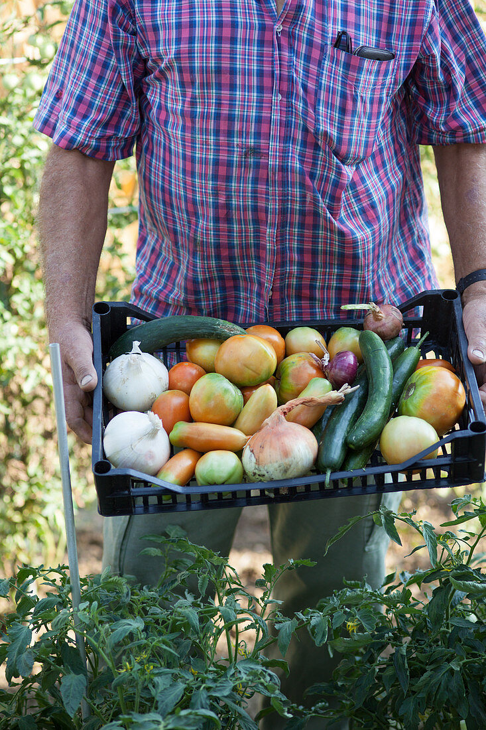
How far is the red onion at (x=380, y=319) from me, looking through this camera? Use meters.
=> Approximately 1.391m
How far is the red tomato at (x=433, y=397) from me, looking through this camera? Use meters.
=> Approximately 1.256m
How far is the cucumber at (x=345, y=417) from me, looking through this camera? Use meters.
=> Approximately 1.277m
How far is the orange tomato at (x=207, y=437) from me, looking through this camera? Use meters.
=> Approximately 1.260m
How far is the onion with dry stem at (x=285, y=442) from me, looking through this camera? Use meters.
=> Approximately 1.209m
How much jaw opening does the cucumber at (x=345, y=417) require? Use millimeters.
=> Approximately 38mm
